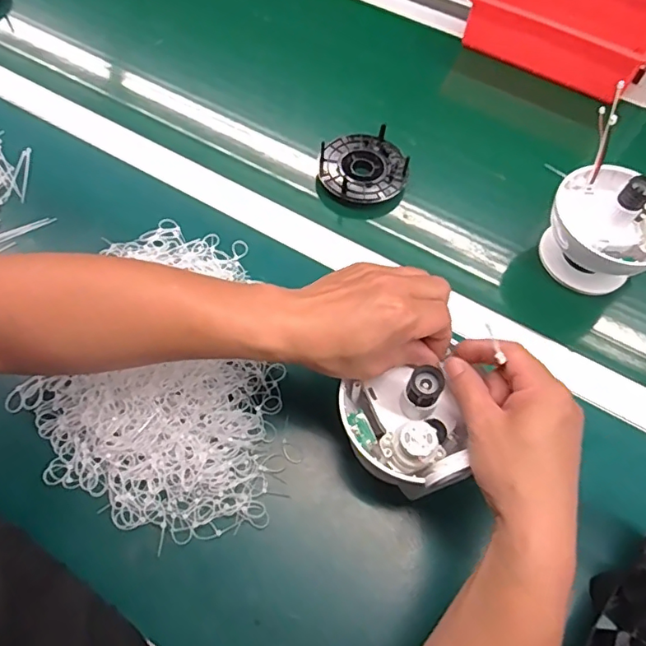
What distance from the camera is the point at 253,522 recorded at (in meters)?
0.41

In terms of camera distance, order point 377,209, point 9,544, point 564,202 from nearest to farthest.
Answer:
point 9,544 < point 564,202 < point 377,209

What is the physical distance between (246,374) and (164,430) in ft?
0.27

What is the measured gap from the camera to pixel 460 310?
506 mm

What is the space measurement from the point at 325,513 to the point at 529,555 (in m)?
0.17

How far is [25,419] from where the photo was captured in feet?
1.45

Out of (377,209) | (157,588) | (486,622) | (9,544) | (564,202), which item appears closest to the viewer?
(486,622)

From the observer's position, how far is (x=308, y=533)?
41.1 cm

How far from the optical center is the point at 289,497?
1.389 ft

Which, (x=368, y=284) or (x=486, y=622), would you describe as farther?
(x=368, y=284)

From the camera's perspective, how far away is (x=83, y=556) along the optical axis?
1.300 feet

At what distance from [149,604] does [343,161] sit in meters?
0.47

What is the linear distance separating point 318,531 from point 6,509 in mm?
245

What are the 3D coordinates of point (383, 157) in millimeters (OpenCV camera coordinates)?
(69, -189, 584)

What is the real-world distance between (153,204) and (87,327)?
0.25 m

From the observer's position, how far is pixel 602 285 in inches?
20.93

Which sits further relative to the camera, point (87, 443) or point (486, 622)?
point (87, 443)

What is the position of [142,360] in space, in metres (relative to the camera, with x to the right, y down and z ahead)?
(-0.127, 0.026, 0.362)

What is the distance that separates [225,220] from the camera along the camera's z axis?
55.1 cm

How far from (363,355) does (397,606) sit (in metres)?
0.20

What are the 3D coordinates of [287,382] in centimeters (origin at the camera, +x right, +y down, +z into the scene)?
(-3.2, 5.4, 47.2)

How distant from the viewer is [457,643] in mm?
308
